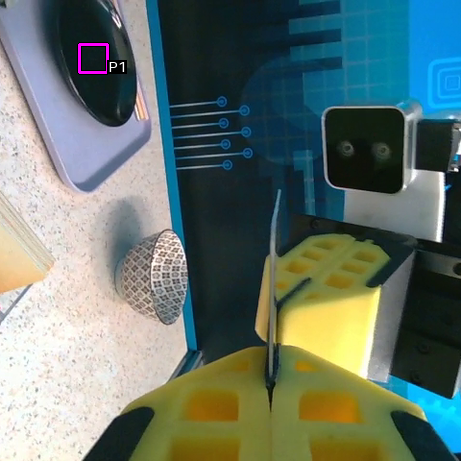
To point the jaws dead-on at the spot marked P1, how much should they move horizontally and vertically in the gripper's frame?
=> Left: 19.5cm, then up: 5.6cm.
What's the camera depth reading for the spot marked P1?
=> Around 40.1cm.
